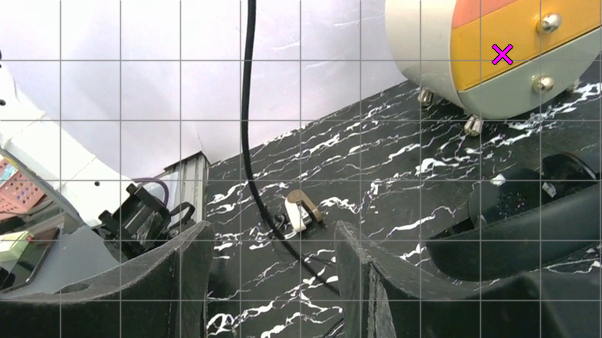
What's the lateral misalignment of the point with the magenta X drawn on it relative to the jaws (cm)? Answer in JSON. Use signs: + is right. {"right_cm": 27.1}
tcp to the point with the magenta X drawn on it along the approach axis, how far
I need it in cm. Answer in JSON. {"answer_cm": 29.9}
